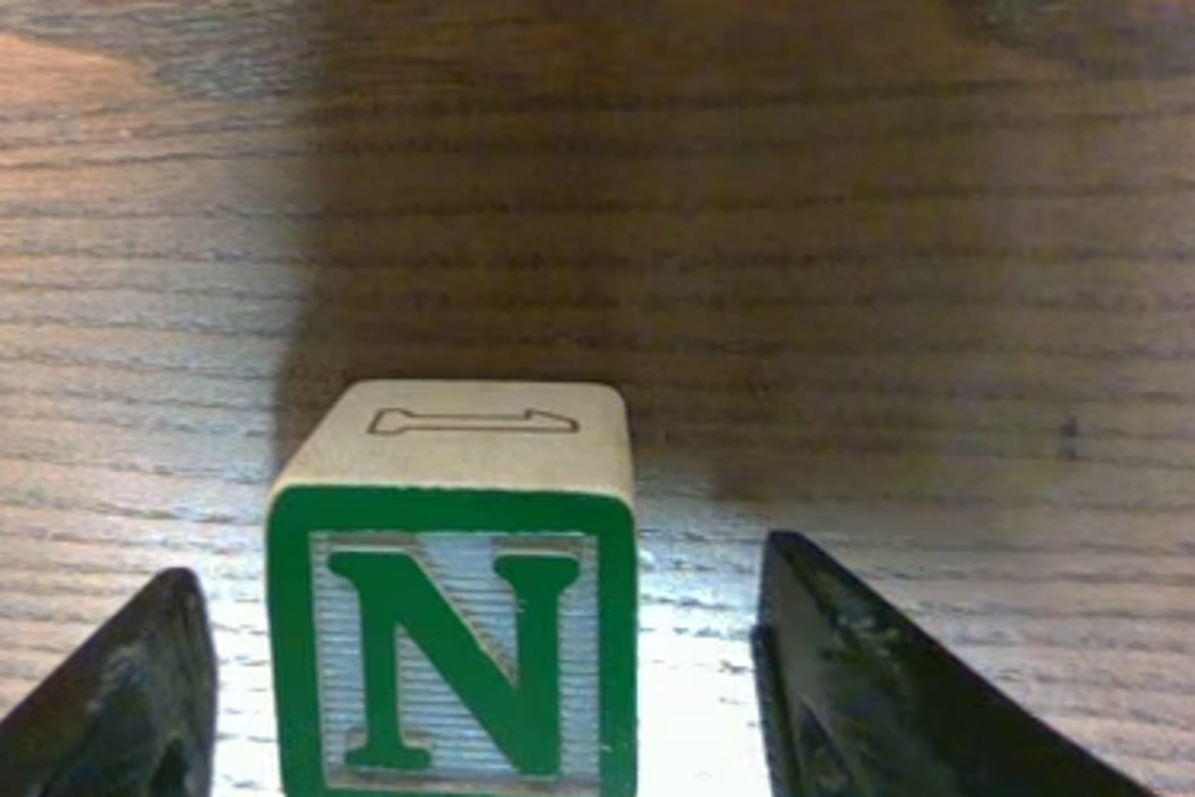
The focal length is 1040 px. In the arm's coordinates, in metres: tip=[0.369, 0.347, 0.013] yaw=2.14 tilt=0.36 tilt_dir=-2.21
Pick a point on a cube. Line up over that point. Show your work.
Cube: at (454, 492)
Where the gripper would land: (452, 645)
Offset right in the image ≈ 0.002 m
Offset up in the image ≈ 0.019 m
Image right, in the arm's axes = (cos(yaw), sin(yaw)) = (cos(2.14), sin(2.14)) = (-0.539, 0.842)
Image up, in the arm's axes = (-sin(yaw), cos(yaw)) = (-0.842, -0.539)
Move = offset right × image right + offset up × image up = 0.002 × (-0.539, 0.842) + 0.019 × (-0.842, -0.539) = (-0.017, -0.009) m
Goal = tip + move = (0.369, 0.347) + (-0.017, -0.009) = (0.352, 0.338) m
Length of the move = √((-0.017)² + (-0.009)²) = 0.019 m
Lined up before the move (within 0.02 m)? 0.019 < 0.02, so yes
